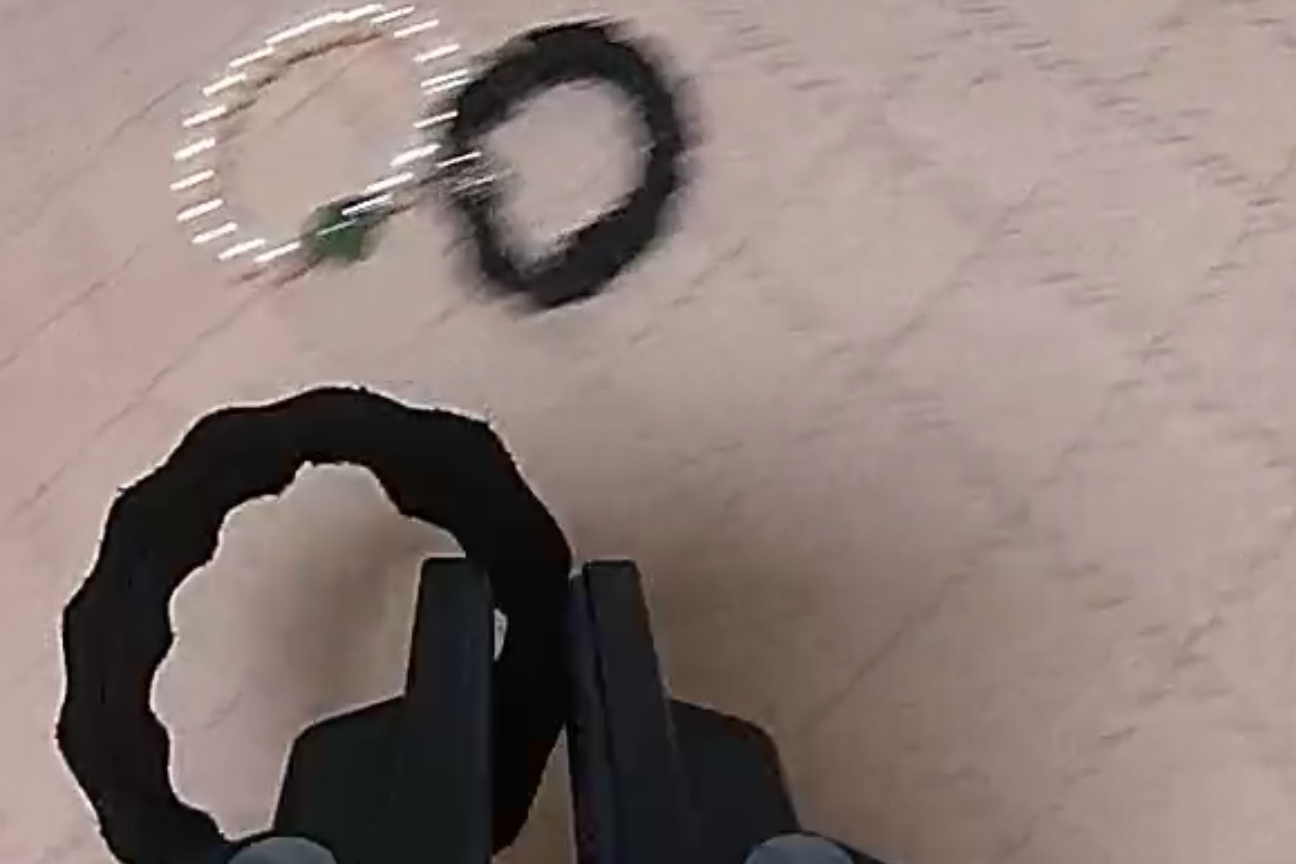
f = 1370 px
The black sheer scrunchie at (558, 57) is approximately 46 mm in width.
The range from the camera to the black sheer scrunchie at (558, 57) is 267 mm.
